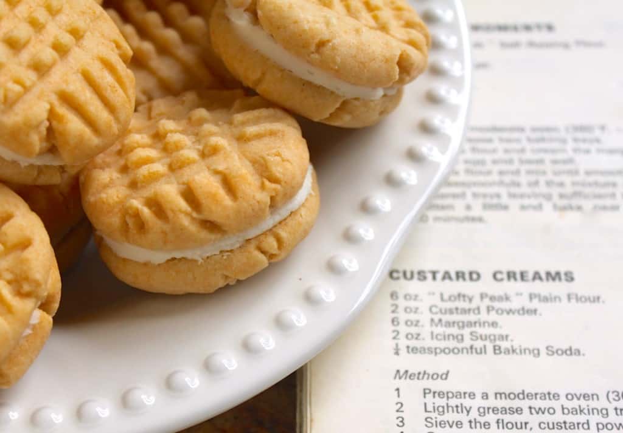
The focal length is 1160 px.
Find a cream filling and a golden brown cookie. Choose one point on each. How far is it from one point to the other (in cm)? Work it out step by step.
Cream filling: pixel (221, 244), depth ~ 24.1 cm
Golden brown cookie: pixel (200, 193), depth ~ 23.4 cm
Gap in the image plane ~ 1.1 cm
Depth gap = 24.1 - 23.4 = 0.7 cm
Straight-line distance = sqrt(gap in the image plane**2 + depth gap**2) = sqrt(1.1**2 + 0.7**2) = 1.3 cm
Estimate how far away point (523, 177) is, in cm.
30.7
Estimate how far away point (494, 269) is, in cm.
28.5
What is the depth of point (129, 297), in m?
0.257
